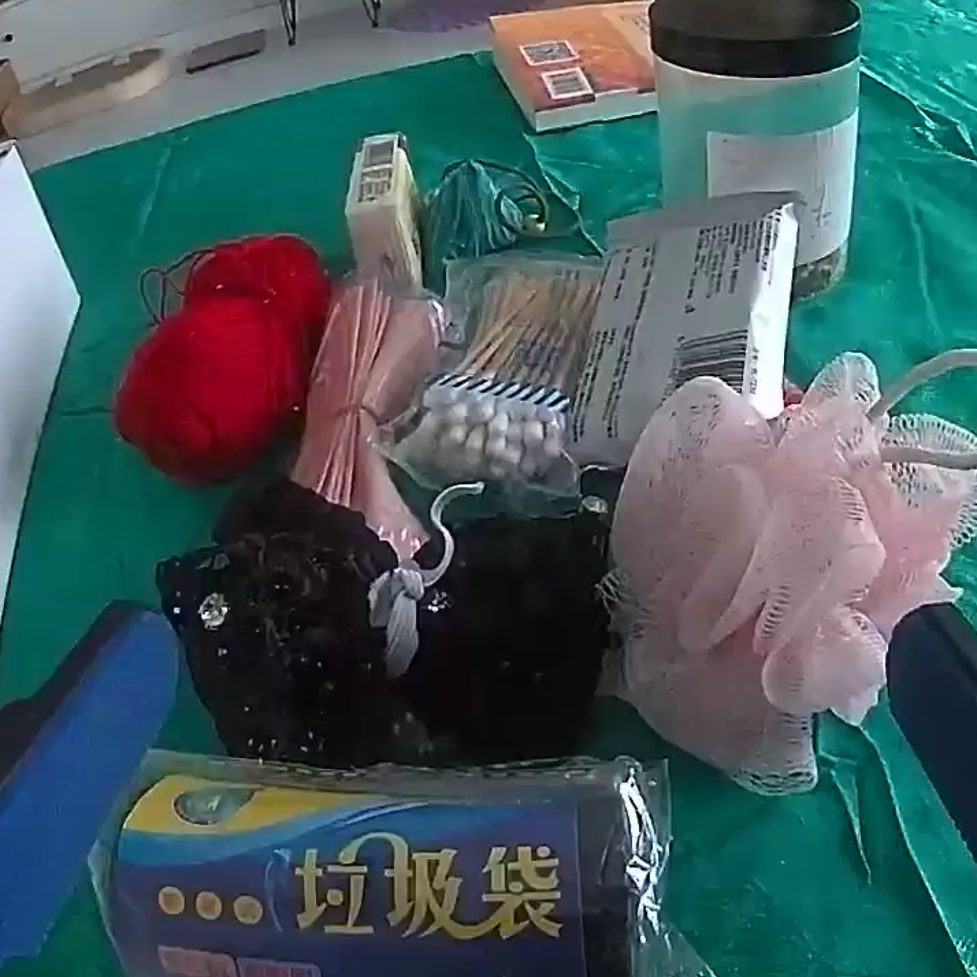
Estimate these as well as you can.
If every pixel's y were replaced by height minus y, which side would the red yarn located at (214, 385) land on, left or right?
A. right B. left
B. left

For the slowest grab of the red yarn, should the gripper parked at the left or right edge of the picture be used?
A. left B. right
B. right

